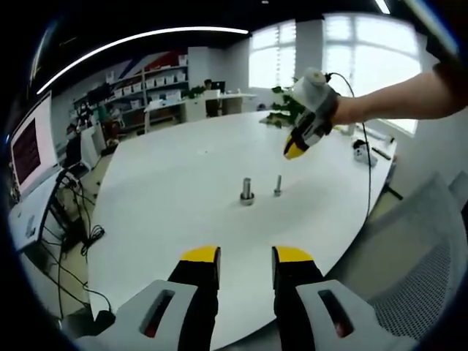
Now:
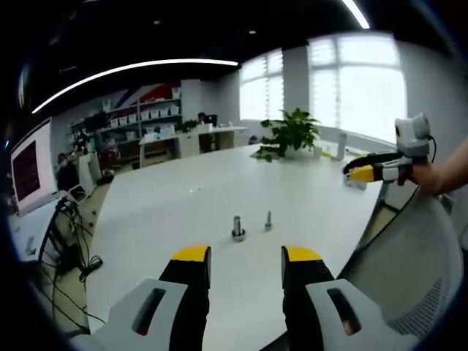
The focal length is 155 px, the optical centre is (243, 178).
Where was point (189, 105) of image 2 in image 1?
[196, 72]
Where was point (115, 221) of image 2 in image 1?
[118, 188]
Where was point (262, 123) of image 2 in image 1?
[273, 90]
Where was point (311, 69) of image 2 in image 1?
[326, 43]
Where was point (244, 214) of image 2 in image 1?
[254, 177]
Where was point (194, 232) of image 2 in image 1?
[200, 195]
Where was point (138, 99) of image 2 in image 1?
[143, 67]
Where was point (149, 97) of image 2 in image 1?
[154, 65]
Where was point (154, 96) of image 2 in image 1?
[160, 64]
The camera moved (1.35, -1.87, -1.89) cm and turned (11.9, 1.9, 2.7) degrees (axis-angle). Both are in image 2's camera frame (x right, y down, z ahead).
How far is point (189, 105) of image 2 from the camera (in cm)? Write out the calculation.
Same point in image 1: (196, 72)
Lens distortion: too large to triangulate
Estimated depth ≈ 488.0 cm
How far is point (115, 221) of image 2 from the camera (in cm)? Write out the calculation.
Same point in image 1: (118, 188)
Lens distortion: too large to triangulate
Estimated depth ≈ 40.8 cm
